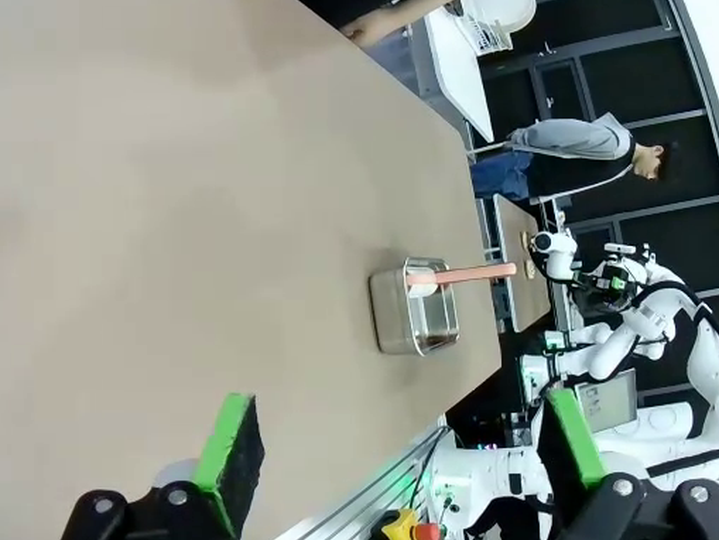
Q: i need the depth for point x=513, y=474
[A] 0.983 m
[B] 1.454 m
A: A
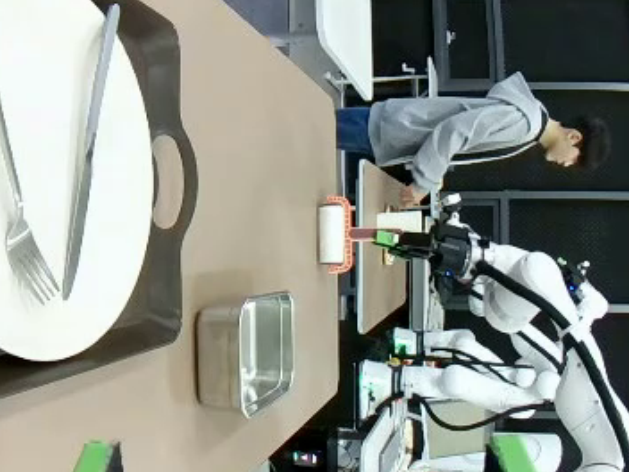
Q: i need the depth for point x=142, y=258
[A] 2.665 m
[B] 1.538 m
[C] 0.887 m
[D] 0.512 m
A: D
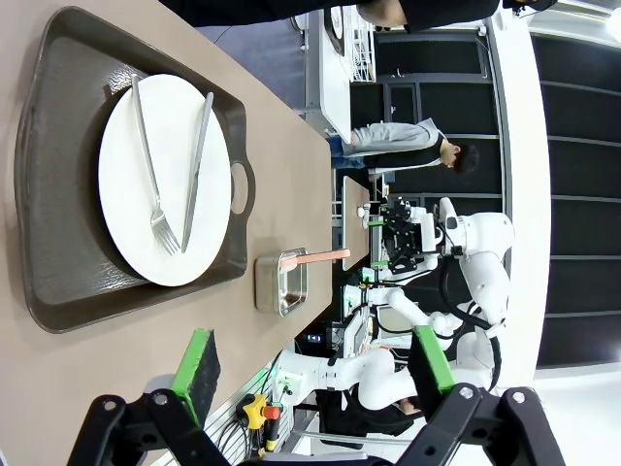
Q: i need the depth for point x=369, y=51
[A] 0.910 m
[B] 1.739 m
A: B
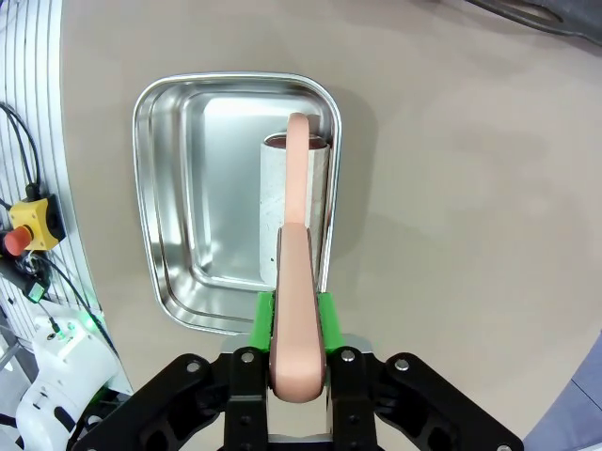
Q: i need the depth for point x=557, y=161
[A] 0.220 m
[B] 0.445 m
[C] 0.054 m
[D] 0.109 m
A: A
